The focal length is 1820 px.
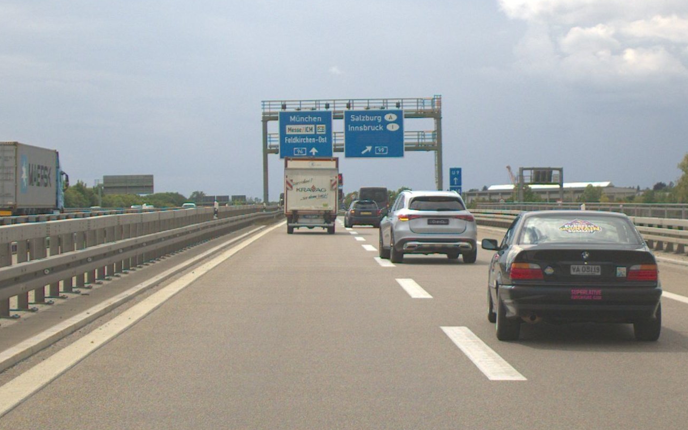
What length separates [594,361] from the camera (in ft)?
54.0

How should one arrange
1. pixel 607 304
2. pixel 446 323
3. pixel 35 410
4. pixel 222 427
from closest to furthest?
pixel 222 427 < pixel 35 410 < pixel 607 304 < pixel 446 323

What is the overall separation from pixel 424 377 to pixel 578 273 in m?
2.74

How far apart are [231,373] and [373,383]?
1367 millimetres

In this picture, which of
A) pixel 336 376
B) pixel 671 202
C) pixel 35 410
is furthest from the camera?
pixel 671 202

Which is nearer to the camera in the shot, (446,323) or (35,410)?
(35,410)

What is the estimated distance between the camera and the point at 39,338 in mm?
17837

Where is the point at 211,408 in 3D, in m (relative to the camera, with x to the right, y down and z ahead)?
(-0.93, 1.35, 12.78)

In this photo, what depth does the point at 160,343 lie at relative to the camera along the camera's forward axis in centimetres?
1835

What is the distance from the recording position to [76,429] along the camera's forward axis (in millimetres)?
11624

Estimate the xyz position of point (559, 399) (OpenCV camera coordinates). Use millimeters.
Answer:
(1582, 1345, 13361)

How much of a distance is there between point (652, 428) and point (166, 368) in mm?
5208

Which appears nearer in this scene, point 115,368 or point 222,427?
point 222,427

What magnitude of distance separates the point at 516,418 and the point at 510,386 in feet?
6.60

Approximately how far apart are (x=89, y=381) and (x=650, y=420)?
470cm

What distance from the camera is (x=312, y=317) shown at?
2214 centimetres

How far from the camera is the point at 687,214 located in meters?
50.3

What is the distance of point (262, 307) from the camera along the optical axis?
2395 centimetres

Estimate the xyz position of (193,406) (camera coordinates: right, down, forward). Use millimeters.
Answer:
(-1066, 1348, 12874)

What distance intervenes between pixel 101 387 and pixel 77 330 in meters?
5.04

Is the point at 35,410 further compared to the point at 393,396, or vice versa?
the point at 393,396

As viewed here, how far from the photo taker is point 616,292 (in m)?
17.1

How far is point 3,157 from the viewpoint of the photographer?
78.0m
